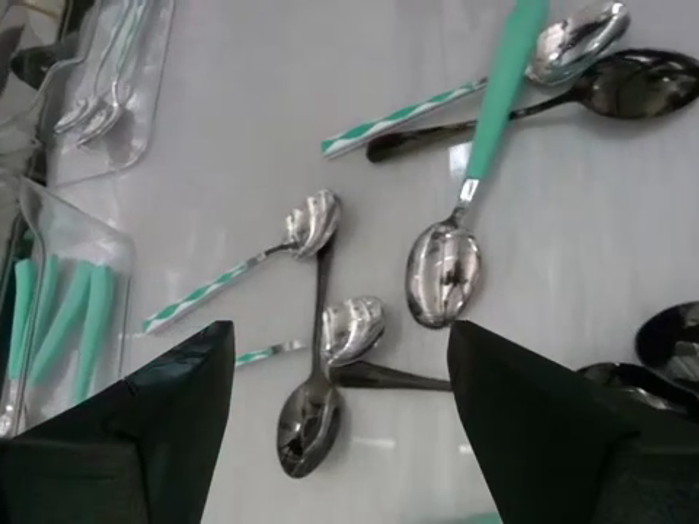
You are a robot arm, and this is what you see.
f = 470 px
Query: In the camera image, if the gripper moves a little to the left, is it moving toward or away from the plain teal handle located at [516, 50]?
[A] away from
[B] toward
Result: [A]
Query: Which vertical rule-of-thirds line is the plain teal handle farther from: left or right?
[A] left
[B] right
Result: [A]
